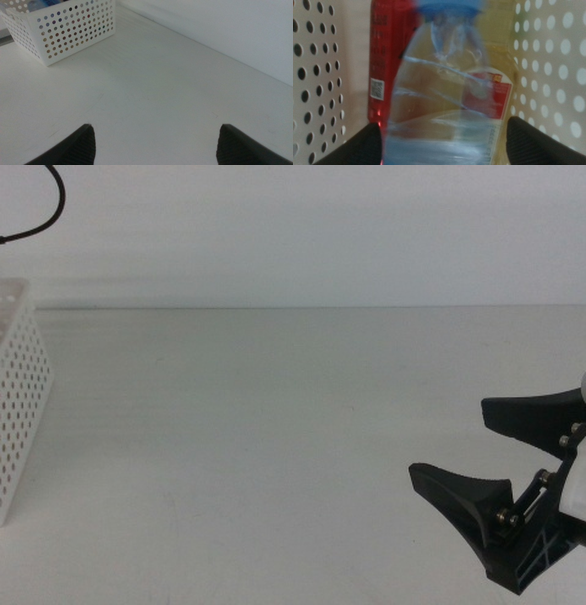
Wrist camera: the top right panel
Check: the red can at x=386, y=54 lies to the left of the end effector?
Yes.
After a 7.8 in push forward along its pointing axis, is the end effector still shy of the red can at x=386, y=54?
No.
